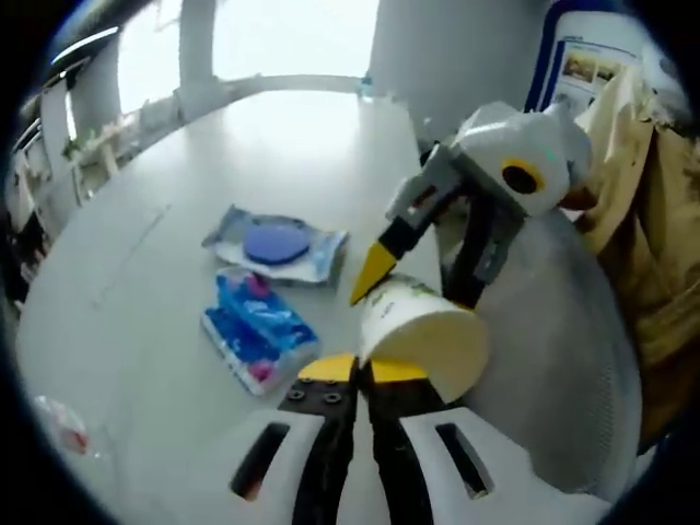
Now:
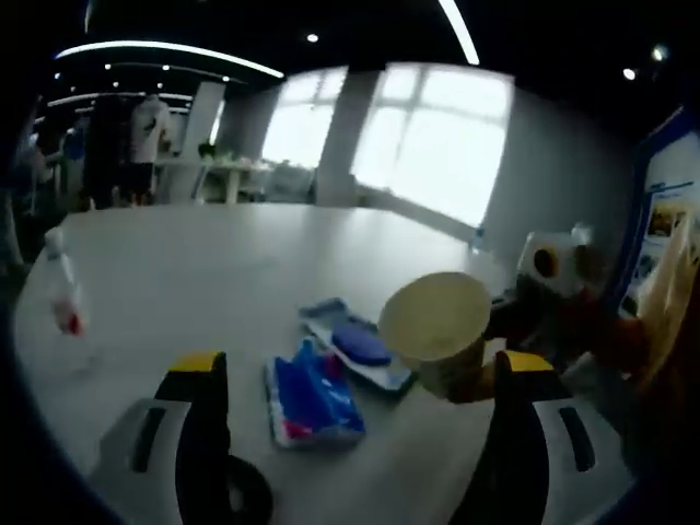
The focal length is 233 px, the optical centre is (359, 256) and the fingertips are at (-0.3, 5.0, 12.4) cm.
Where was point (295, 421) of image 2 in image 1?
[256, 363]
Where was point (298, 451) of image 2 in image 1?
[275, 390]
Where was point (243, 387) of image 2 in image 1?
[199, 359]
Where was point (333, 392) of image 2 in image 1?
[270, 313]
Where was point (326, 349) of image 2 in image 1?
[242, 271]
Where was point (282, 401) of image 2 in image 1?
[235, 351]
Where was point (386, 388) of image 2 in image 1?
[316, 280]
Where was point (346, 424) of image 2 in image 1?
[299, 339]
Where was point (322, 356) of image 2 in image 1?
[242, 281]
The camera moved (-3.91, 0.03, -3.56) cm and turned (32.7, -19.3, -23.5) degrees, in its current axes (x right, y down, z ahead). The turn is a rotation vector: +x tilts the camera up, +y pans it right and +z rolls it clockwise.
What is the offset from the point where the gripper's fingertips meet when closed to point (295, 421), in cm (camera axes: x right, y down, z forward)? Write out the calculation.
Match in image 1: (256, 363)
Lens distortion: too large to triangulate
Estimated depth ~ 19.8 cm
Right of the camera ~ -6.9 cm
Down from the camera ~ 17.9 cm
From the fingertips = (right, down, depth) - fingertips = (-6.9, 17.9, 19.8) - (-0.3, 5.0, 12.4) = (-6.6, 12.9, 7.4) cm
If I closed now, would that point be between the fingertips? no
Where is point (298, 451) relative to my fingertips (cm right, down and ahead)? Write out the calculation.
Match in image 1: (275, 390)
Lens distortion: too large to triangulate
Estimated depth ~ 17.0 cm
Right of the camera ~ -6.4 cm
Down from the camera ~ 20.1 cm
From the fingertips = (right, down, depth) - fingertips = (-6.4, 20.1, 17.0) - (-0.3, 5.0, 12.4) = (-6.1, 15.1, 4.6) cm
If I closed now, would that point be between the fingertips? no
